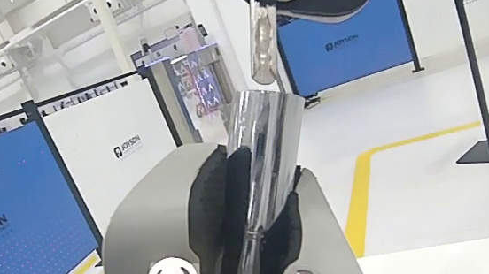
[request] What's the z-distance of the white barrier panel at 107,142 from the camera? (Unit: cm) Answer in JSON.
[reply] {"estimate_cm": 327.8}
